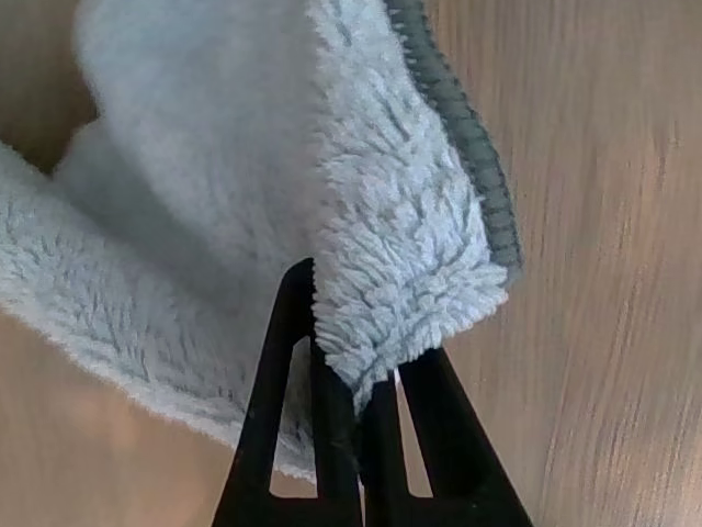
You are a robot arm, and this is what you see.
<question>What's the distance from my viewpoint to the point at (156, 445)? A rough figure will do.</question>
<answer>313 mm</answer>
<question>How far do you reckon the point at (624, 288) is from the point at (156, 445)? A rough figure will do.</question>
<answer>271 mm</answer>
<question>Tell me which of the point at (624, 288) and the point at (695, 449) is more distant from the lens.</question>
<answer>the point at (695, 449)</answer>
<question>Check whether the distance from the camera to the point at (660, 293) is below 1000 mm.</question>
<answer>yes</answer>
